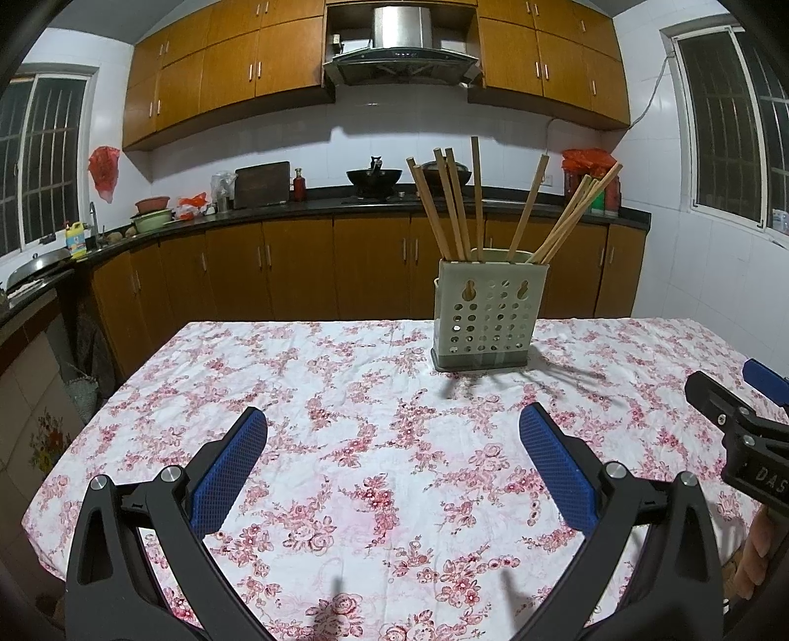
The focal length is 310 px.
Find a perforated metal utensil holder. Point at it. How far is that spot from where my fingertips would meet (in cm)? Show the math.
Where the fingertips would meet: at (393, 399), depth ≈ 13.1 cm
Perforated metal utensil holder: at (486, 303), depth ≈ 34.5 cm
Forward = object depth − fingertip depth = 34.5 − 13.1 = 21.4 cm
Right of the fingertips ≈ 10.9 cm
Down from the fingertips ≈ -5.4 cm
Total distance = √(forward² + right² + down²) = √(21.4² + 10.9² + (-5.4)²) = 24.6 cm
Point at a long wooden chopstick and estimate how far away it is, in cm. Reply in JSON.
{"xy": [461, 252], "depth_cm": 31.2}
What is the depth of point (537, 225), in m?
1.44
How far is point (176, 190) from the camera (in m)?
1.80
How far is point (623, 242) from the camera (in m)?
1.44
